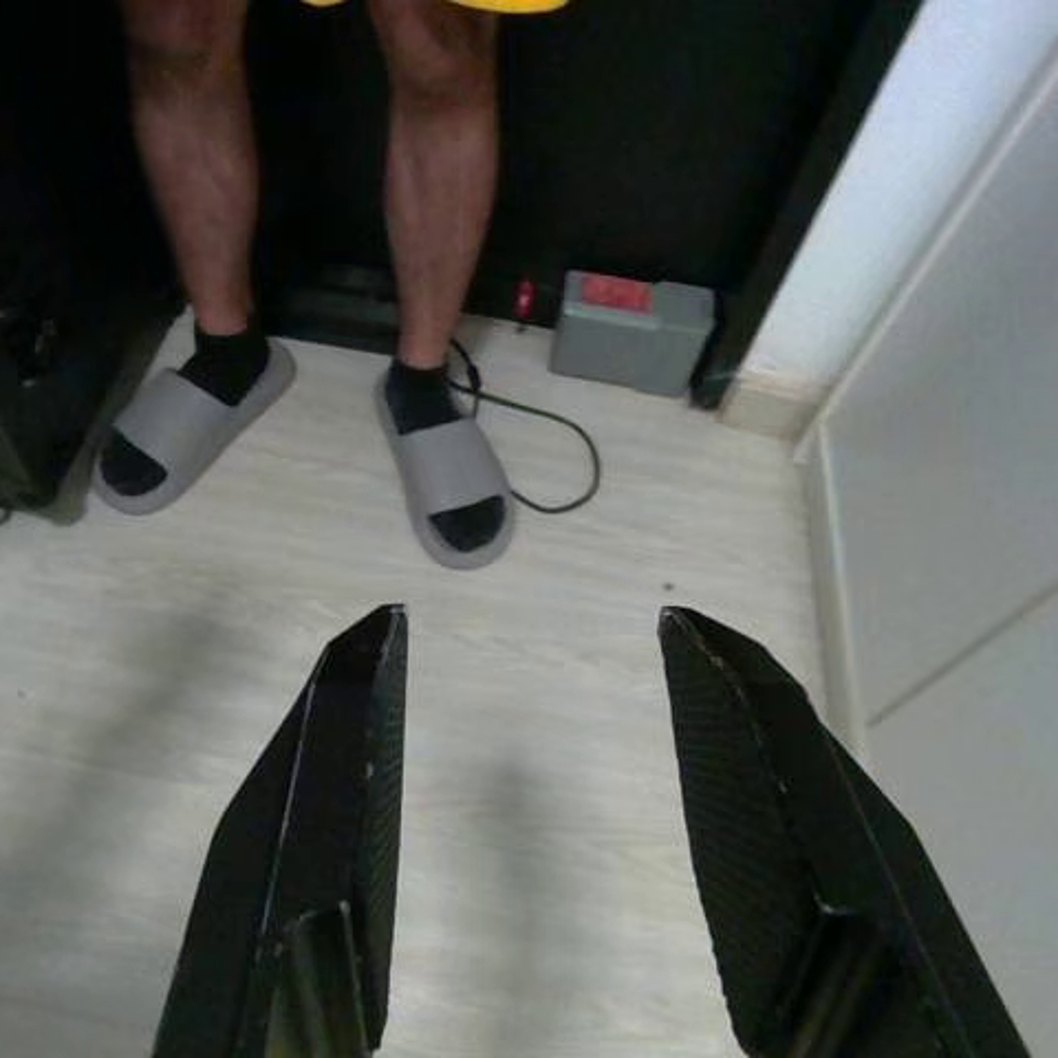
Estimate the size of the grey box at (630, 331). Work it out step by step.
Physical size ~ 16.8 cm
Edge pixels: (559, 317), (704, 346)
Size in the image = sqrt((704 - 559)**2 + (346 - 317)**2) = 148 px
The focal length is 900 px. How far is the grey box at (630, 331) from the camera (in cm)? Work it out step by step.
Depth = focal length * physical size / size in the image = 900 * 16.8 / 148 = 102.2 cm
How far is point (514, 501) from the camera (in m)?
1.007
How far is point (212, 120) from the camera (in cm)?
75.2
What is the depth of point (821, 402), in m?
1.032
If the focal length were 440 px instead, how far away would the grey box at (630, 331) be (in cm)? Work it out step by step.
Depth = focal length * physical size / size in the image = 440 * 16.8 / 148 = 49.9 cm
